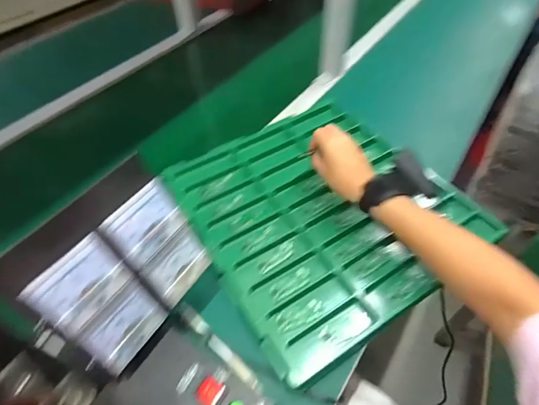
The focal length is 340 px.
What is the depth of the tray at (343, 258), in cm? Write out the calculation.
Opposite edges: (275, 372), (495, 217)
Real size ≈ 42.3 cm
Size in the image = √((495 − 275)² + (372 − 217)²) = 269 px
Depth = focal length × real size ÷ size in the image = 340 × 42.3 ÷ 269 = 53.5 cm
